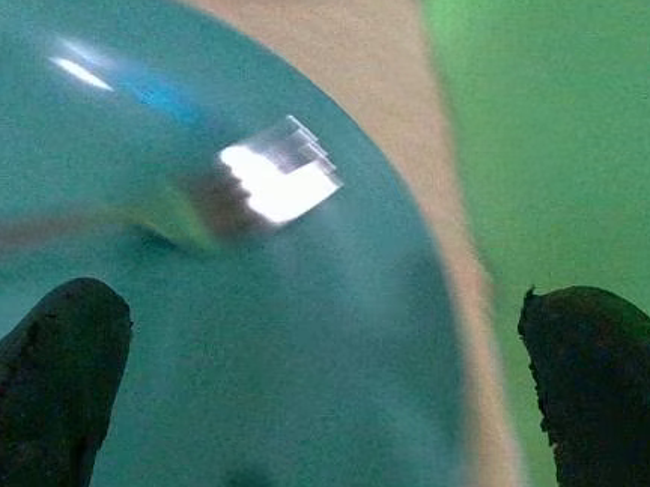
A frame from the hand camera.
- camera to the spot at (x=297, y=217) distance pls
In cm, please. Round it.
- 18 cm
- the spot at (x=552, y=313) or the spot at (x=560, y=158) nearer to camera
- the spot at (x=552, y=313)
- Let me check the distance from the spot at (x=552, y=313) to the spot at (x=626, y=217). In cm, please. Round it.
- 8 cm
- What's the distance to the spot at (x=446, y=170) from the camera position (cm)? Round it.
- 25 cm
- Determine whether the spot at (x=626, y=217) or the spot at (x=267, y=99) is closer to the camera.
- the spot at (x=626, y=217)
